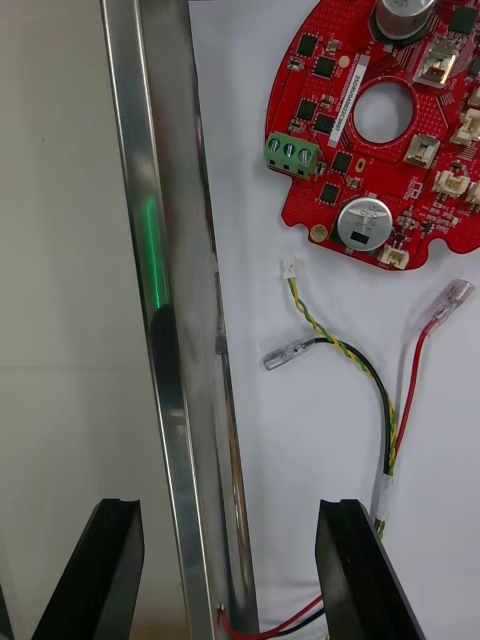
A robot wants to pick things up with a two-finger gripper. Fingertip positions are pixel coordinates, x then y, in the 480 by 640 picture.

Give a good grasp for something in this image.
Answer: [[273, 204], [315, 108]]

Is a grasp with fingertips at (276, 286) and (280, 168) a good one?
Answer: No

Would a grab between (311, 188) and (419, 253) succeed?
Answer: Yes

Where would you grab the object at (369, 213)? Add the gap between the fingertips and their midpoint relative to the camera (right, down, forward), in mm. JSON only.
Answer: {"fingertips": [[305, 225], [424, 224]], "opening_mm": 37, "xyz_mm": [43, -31, 129]}

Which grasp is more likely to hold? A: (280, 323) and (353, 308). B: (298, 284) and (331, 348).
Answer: A

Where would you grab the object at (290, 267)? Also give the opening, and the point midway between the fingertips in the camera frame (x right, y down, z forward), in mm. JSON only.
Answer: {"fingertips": [[284, 335], [348, 297]], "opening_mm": 28, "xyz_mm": [32, -1, 150]}

